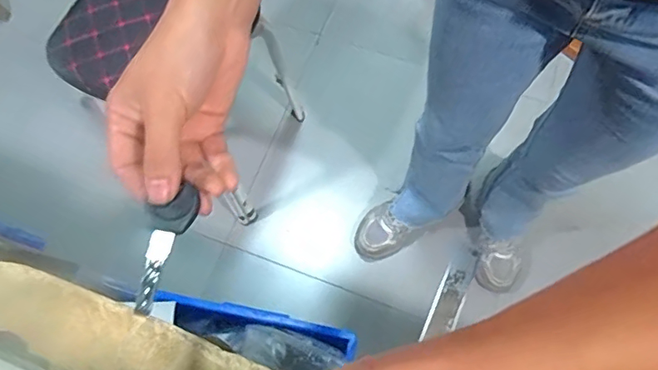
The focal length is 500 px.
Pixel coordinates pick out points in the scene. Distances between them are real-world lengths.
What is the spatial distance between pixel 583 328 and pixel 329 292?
0.903m

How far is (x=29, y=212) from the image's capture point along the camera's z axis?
165.1 centimetres

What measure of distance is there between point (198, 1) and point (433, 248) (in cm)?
94.0

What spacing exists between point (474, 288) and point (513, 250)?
0.372 ft

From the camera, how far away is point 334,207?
45.85 inches

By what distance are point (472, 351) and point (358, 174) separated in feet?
3.217

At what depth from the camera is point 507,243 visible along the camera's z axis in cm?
103.8

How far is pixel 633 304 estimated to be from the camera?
0.687 feet

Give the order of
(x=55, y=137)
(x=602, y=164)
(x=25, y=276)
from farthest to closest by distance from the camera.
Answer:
1. (x=55, y=137)
2. (x=602, y=164)
3. (x=25, y=276)

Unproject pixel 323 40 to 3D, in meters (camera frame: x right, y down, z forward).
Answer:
(-0.016, -0.391, 1.348)

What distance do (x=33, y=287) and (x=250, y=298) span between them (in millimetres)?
756

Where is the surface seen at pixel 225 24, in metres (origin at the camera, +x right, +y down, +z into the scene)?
(-0.057, -0.088, 0.273)

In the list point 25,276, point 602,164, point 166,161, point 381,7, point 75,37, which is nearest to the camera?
point 166,161

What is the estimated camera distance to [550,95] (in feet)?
2.980

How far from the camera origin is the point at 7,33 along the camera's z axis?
1.355m

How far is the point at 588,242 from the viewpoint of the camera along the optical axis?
3.455 ft

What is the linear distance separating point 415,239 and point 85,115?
130.1 centimetres

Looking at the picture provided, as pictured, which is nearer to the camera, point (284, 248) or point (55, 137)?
point (284, 248)

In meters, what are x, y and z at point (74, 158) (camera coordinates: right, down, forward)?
(-0.913, -0.094, 1.767)

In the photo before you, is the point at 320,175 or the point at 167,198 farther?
the point at 320,175

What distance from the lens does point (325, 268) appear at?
3.660 ft

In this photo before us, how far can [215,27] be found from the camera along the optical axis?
0.269 metres

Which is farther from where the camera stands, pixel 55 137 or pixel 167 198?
pixel 55 137
